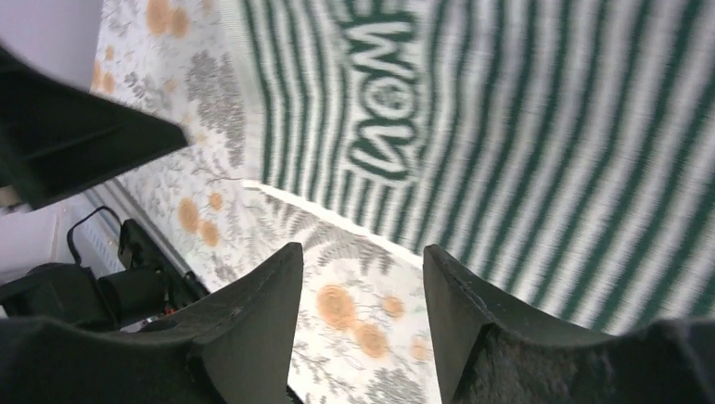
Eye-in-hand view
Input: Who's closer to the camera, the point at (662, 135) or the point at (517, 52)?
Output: the point at (662, 135)
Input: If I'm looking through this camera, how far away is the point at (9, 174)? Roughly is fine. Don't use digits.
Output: seven inches
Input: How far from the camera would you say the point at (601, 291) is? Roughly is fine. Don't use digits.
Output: eight inches
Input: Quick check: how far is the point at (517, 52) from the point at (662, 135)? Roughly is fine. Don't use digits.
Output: three inches
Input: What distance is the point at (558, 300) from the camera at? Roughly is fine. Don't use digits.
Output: nine inches
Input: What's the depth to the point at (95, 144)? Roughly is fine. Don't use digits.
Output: eight inches
